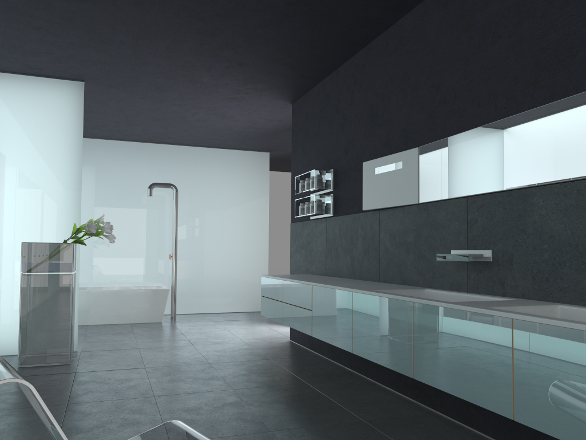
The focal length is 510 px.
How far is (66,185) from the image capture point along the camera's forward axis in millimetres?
7026

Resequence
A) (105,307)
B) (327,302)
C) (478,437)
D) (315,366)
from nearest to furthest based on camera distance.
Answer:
1. (478,437)
2. (327,302)
3. (315,366)
4. (105,307)

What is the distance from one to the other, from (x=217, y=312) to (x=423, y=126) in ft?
25.9

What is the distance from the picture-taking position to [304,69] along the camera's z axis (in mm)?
6644

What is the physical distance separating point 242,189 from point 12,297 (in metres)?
6.00

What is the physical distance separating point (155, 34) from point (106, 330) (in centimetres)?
539

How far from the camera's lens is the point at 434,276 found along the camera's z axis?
4.52m

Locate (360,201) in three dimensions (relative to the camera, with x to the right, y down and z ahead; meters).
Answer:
(0.79, -0.35, 5.93)

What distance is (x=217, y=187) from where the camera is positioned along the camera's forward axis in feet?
38.2

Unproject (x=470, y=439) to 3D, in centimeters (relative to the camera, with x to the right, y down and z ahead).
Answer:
(134, 157, 383)

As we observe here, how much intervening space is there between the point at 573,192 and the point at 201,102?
6205 millimetres

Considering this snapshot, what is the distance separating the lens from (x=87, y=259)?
10640mm

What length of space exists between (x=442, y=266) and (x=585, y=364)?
2172mm

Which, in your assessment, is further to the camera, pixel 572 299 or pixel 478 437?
pixel 478 437

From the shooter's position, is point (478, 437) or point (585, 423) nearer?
point (585, 423)

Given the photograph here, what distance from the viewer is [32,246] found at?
614 cm

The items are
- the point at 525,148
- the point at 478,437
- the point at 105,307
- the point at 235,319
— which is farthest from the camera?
the point at 235,319

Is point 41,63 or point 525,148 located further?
point 41,63

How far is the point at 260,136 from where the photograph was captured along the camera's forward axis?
10518 mm

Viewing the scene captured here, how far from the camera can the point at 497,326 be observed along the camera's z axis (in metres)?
2.79

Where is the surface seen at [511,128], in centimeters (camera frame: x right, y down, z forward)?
(158, -74, 367)

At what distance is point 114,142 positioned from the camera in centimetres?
1091

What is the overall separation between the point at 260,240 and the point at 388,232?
6901mm
